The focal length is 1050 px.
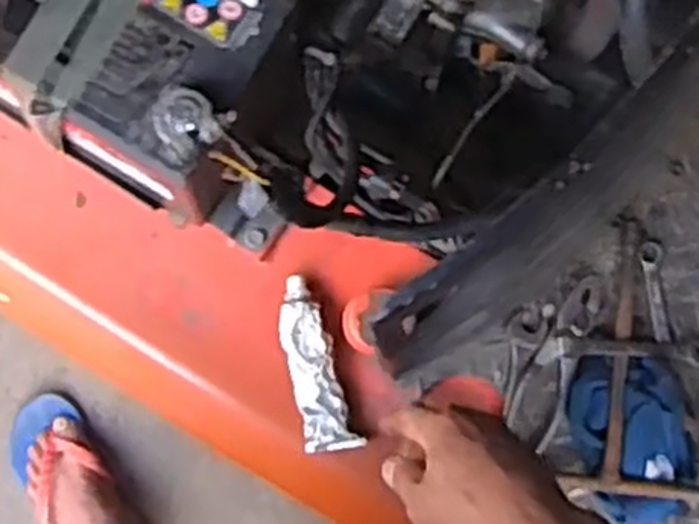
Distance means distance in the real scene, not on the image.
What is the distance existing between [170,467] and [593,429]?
2.354 feet

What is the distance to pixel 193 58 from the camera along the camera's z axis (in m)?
0.578

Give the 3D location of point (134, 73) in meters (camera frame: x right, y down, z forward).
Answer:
(-0.118, -0.103, 0.574)

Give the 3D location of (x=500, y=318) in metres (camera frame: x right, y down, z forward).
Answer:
(0.114, 0.043, 0.790)

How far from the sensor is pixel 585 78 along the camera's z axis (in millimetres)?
906

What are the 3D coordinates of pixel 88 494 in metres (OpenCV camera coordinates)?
(-0.317, 0.283, 1.264)

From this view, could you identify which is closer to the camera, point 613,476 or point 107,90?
point 107,90

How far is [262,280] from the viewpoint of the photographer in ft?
2.566

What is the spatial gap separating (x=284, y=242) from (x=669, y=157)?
305 mm

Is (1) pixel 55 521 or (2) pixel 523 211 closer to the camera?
(2) pixel 523 211

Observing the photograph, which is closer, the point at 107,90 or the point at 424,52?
the point at 107,90

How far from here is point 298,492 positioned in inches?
30.68

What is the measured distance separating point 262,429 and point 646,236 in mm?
327

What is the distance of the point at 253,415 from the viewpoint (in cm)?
78.8

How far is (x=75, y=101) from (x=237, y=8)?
10.3 centimetres

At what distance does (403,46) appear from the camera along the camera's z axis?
2.507 feet

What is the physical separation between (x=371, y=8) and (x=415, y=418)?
288 mm

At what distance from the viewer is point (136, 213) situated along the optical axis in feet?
2.574

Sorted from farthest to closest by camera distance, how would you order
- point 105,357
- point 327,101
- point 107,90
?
1. point 105,357
2. point 327,101
3. point 107,90

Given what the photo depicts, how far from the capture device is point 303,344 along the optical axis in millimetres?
761

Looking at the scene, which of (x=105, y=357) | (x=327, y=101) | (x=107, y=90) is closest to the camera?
(x=107, y=90)

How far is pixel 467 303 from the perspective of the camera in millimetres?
667

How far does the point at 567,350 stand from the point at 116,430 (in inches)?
29.00
